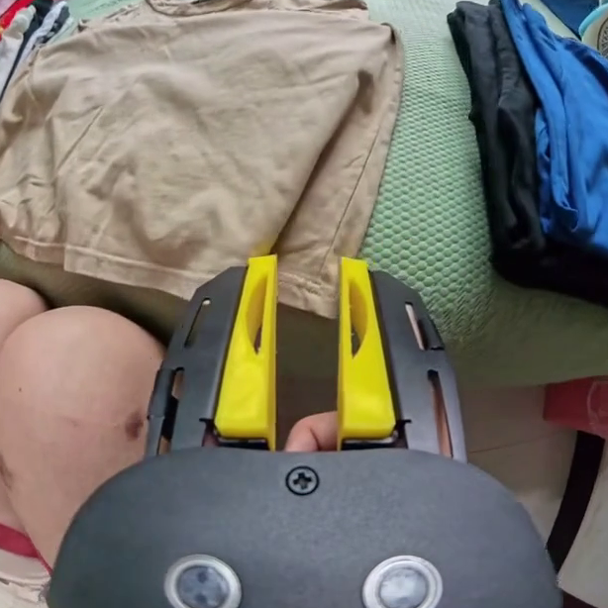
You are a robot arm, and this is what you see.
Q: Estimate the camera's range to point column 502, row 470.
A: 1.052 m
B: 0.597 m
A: B
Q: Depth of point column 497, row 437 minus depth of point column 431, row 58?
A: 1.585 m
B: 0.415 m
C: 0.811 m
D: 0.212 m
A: B
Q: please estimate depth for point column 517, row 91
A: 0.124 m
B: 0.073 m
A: A
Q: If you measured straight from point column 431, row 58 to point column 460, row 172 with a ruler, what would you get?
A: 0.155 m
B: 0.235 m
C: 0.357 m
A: A
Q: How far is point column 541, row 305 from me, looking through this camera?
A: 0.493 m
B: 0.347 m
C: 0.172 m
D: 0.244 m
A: C
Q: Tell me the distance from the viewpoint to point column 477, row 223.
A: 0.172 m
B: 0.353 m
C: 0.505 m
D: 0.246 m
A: A
